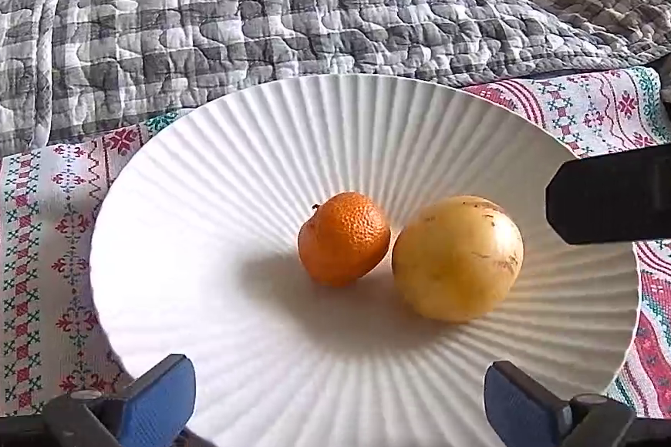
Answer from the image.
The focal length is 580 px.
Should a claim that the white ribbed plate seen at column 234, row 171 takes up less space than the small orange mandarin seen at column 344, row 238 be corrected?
yes
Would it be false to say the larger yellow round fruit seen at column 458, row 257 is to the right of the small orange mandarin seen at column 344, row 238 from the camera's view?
no
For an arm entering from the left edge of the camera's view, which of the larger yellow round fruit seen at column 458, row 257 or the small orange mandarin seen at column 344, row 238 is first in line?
the small orange mandarin
